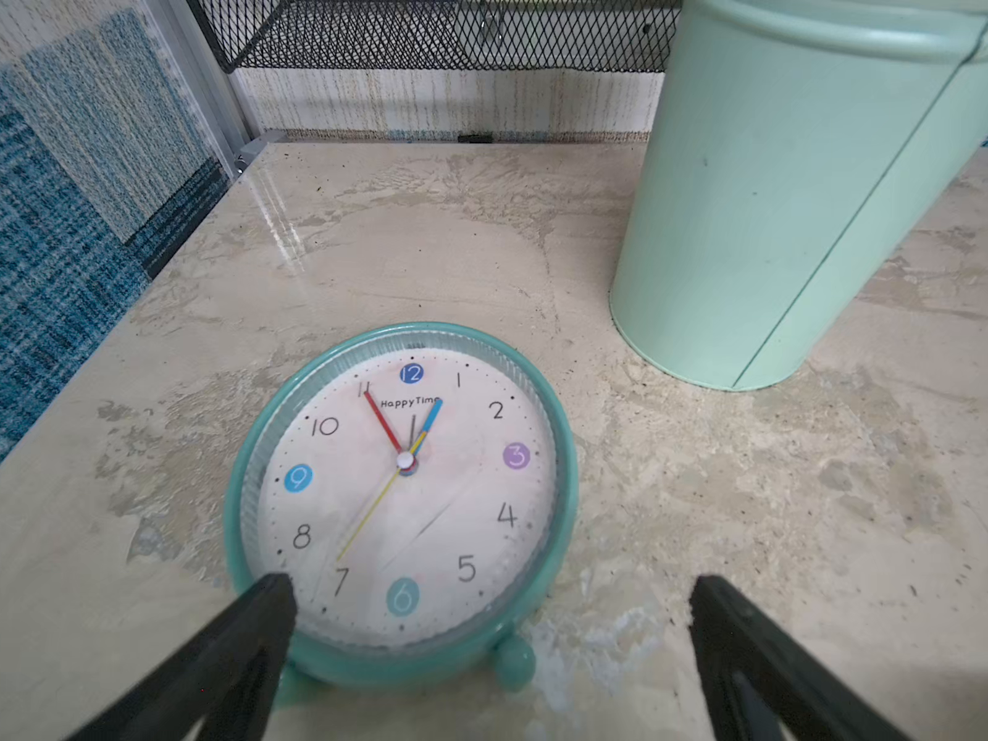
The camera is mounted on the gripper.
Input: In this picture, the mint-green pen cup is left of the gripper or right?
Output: Right.
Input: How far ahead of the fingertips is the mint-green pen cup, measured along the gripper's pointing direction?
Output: 6.5 centimetres.
